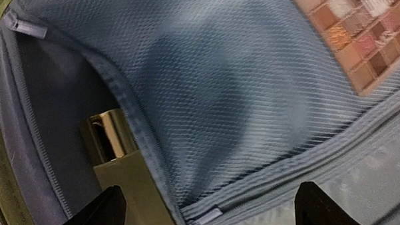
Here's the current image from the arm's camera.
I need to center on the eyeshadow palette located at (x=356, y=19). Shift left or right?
Right
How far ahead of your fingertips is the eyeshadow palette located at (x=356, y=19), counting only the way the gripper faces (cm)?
10.2 cm
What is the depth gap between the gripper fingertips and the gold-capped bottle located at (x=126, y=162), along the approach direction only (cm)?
6.7 cm
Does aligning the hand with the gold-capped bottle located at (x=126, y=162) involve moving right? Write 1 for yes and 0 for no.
0
